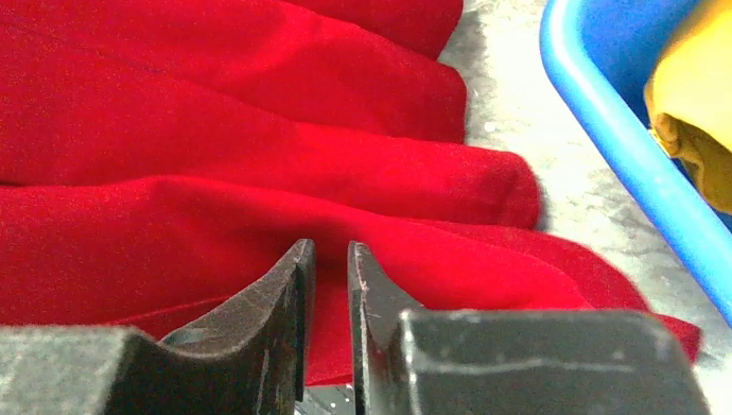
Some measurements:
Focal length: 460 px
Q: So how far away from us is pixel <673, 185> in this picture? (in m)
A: I'd say 0.182 m.
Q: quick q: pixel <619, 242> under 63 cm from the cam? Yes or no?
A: Yes
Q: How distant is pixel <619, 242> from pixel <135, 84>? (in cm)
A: Somewhere around 29.1 cm.
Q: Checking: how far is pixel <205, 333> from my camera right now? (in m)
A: Approximately 0.073 m.
